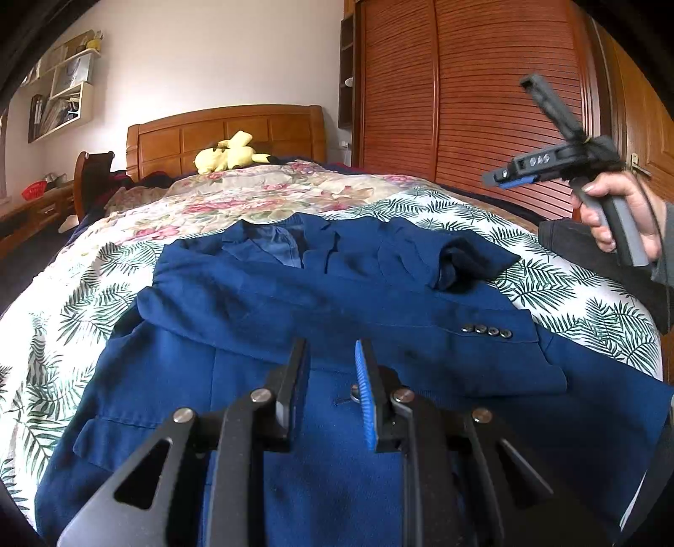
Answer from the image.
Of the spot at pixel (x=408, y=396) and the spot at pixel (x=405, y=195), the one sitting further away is the spot at pixel (x=405, y=195).
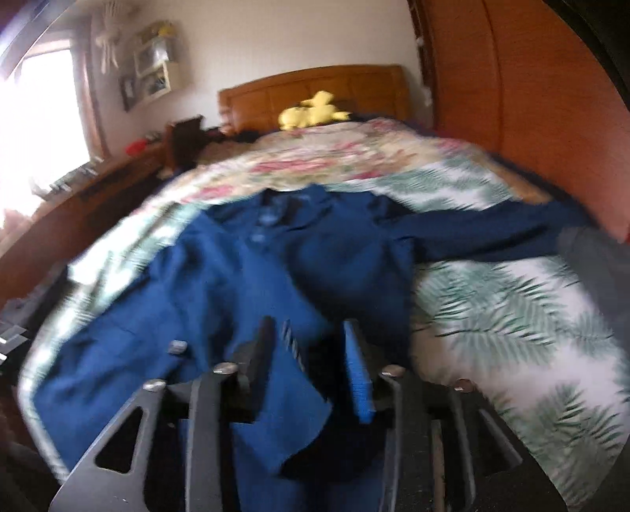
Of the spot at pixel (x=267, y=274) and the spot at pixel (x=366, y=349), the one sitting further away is the spot at pixel (x=267, y=274).
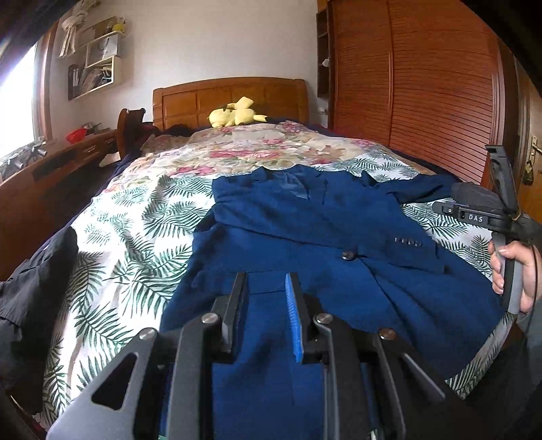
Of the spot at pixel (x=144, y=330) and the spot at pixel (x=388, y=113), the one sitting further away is the spot at pixel (x=388, y=113).
